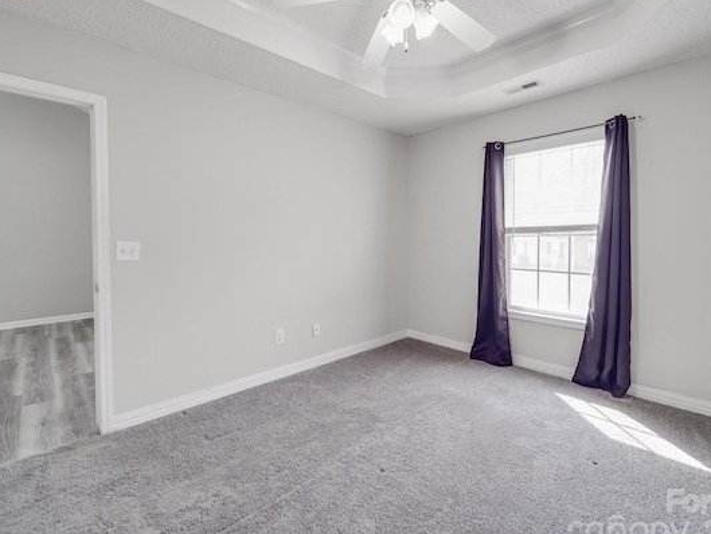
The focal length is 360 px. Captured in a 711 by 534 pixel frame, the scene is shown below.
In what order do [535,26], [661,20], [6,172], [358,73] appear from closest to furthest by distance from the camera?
1. [661,20]
2. [535,26]
3. [358,73]
4. [6,172]

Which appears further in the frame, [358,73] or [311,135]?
[311,135]

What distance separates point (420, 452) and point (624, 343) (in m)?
1.83

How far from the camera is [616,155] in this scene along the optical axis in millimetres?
2600

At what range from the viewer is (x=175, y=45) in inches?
89.3

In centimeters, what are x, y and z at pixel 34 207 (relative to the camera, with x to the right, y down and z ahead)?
(-433, -83, 508)

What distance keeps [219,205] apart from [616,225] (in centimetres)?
307

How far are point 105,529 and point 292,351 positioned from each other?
1815mm

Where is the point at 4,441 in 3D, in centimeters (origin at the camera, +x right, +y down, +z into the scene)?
(-209, 103, 234)

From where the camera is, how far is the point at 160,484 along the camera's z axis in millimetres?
1927

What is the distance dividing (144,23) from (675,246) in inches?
149

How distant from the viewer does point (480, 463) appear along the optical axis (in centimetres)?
202

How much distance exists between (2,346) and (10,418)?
7.30 feet

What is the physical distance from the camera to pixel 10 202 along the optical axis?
16.0ft

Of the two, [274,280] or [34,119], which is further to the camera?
[34,119]

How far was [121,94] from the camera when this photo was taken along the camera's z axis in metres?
2.34

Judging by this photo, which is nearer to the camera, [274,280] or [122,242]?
[122,242]

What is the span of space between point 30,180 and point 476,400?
6.14 m

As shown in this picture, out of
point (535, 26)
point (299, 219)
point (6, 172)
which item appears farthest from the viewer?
point (6, 172)

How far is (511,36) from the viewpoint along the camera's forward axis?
2.45 metres

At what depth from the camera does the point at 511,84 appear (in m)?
2.72

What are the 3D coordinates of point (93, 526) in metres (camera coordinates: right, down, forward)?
(-1.11, 1.10, 1.68)

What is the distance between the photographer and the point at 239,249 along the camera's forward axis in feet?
9.76
